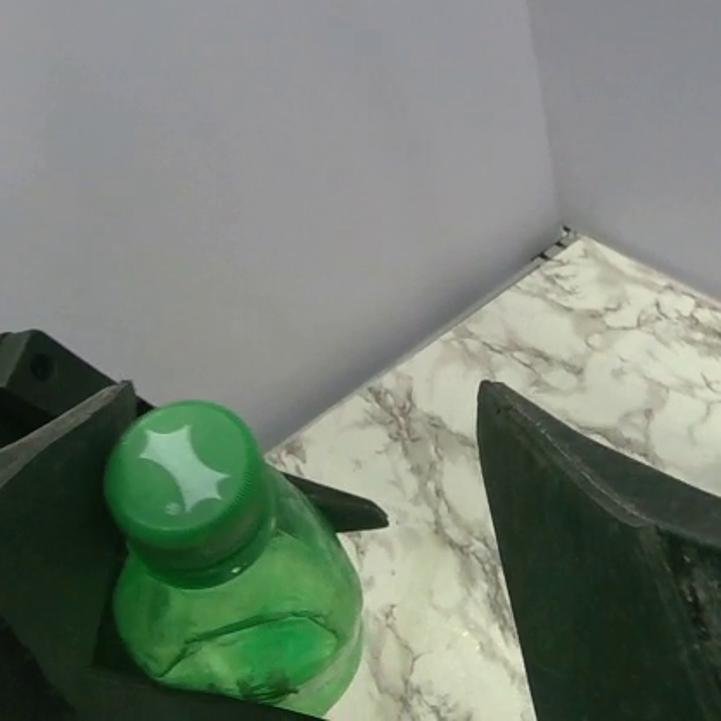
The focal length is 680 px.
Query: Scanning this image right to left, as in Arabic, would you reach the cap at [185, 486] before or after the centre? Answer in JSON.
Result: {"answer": "after"}
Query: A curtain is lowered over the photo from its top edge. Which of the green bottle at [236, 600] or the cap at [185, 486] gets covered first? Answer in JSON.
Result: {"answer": "the cap"}
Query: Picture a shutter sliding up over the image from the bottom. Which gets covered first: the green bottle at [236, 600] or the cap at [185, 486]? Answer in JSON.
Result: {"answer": "the green bottle"}
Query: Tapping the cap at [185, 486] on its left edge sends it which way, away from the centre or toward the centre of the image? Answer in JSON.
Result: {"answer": "toward the centre"}
